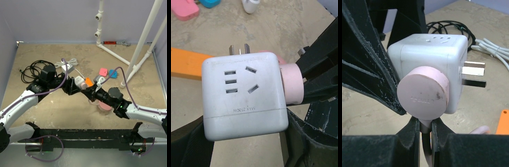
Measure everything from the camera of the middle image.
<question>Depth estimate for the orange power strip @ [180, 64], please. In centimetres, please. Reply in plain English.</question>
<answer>In camera coordinates, the orange power strip @ [180, 64] has a depth of 28.6 centimetres.</answer>
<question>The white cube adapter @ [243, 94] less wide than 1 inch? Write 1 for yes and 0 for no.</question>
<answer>0</answer>
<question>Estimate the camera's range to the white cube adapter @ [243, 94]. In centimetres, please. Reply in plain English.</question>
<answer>Along the camera's viewing axis, the white cube adapter @ [243, 94] is 9.9 centimetres out.</answer>
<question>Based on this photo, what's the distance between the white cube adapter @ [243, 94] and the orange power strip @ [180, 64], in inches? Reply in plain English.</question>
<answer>The distance from the white cube adapter @ [243, 94] to the orange power strip @ [180, 64] is 9.3 inches.</answer>
